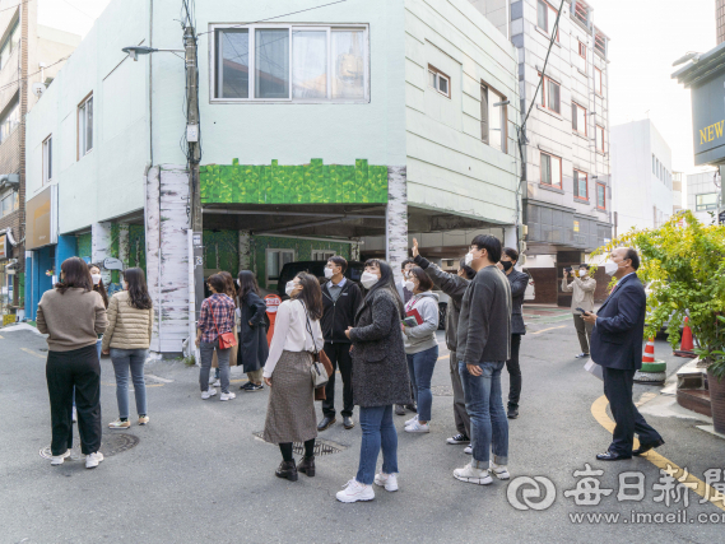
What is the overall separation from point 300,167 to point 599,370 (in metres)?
7.35

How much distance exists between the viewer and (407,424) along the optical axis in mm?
5596

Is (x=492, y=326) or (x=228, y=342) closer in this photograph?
(x=492, y=326)

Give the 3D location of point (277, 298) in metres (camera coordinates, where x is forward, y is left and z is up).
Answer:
(9.40, 1.55, -0.48)

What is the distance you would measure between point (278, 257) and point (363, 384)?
13.9m

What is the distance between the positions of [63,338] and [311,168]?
6876 millimetres

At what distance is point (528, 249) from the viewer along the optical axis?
68.7 feet

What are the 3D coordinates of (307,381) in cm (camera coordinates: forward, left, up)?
(425, 45, -90)

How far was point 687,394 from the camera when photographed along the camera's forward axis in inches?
247

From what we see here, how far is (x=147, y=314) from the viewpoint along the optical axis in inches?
235

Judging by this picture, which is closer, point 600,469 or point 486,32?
point 600,469

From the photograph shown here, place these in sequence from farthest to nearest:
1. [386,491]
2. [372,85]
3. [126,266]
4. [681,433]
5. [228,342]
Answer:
1. [126,266]
2. [372,85]
3. [228,342]
4. [681,433]
5. [386,491]

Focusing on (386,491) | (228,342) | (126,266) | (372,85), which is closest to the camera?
(386,491)

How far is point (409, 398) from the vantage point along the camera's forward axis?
13.4 ft

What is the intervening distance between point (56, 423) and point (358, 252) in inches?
650

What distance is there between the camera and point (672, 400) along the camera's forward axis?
6665 mm

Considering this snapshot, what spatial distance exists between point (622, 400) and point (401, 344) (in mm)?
2069

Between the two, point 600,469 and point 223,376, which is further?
point 223,376

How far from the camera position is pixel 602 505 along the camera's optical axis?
376cm

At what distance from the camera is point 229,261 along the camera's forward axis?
53.0 ft

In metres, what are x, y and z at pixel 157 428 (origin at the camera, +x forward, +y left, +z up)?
(5.83, 2.31, -1.77)

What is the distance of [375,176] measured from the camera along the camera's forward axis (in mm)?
10777

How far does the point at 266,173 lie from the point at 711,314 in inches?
316
